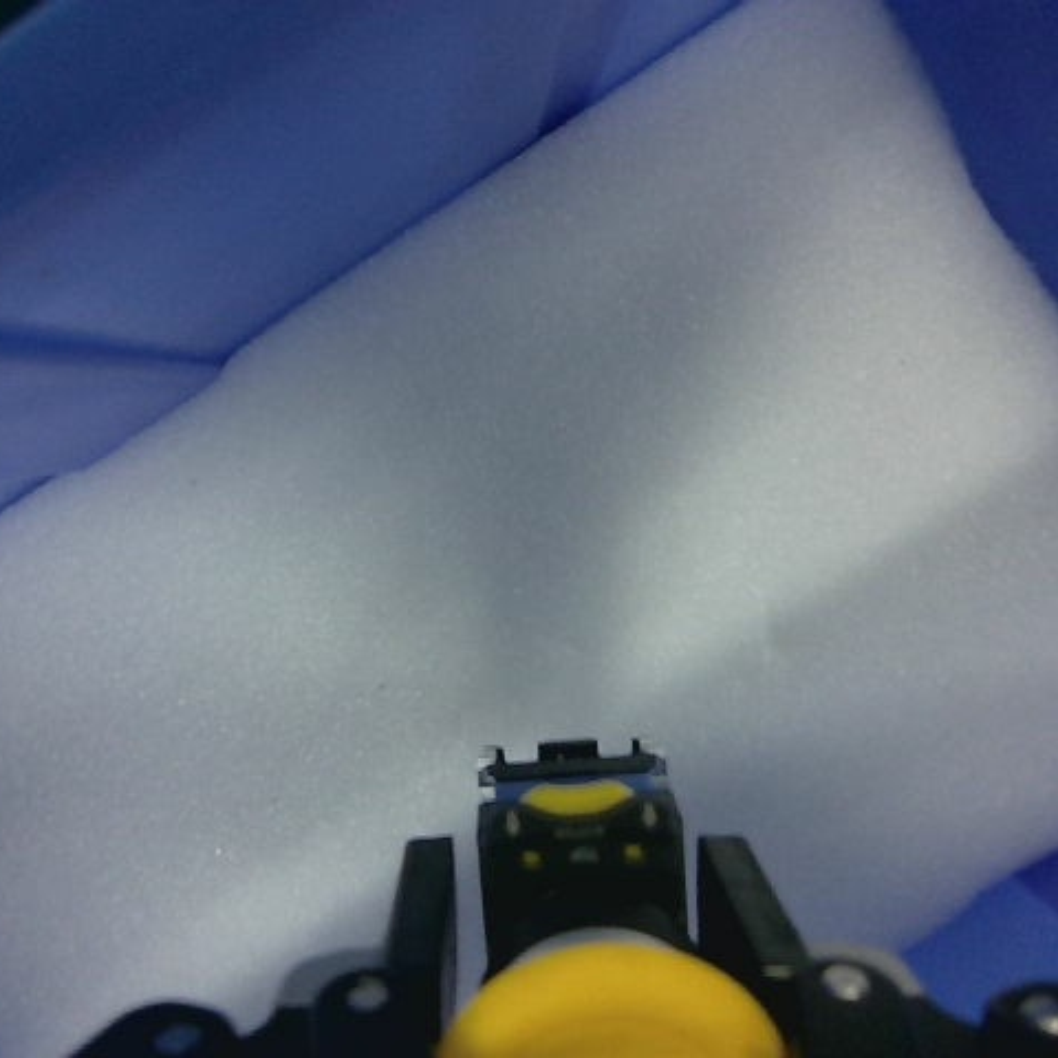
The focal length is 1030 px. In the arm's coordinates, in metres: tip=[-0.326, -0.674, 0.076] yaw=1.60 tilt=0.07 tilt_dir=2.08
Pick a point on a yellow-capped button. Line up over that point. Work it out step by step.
Yellow-capped button: at (583, 1003)
Where the gripper would land: (537, 770)
Offset right in the image ≈ -0.006 m (measured in the arm's xy plane; from this camera angle, the point appears right of the landing spot)
Offset up in the image ≈ 0.011 m (measured in the arm's xy plane; from this camera angle, the point appears below the landing spot)
Image right, in the arm's axes = (cos(yaw), sin(yaw)) = (cos(1.60), sin(1.60)) = (-0.029, 1.000)
Image up, in the arm's axes = (-sin(yaw), cos(yaw)) = (-1.000, -0.029)
Move = offset right × image right + offset up × image up = -0.006 × (-0.029, 1.000) + 0.011 × (-1.000, -0.029) = (-0.011, -0.006) m
Goal = tip + move = (-0.326, -0.674) + (-0.011, -0.006) = (-0.337, -0.680) m
Length of the move = √((-0.011)² + (-0.006)²) = 0.013 m
Lined up before moving (within 0.02 m)? 0.013 < 0.02, so yes
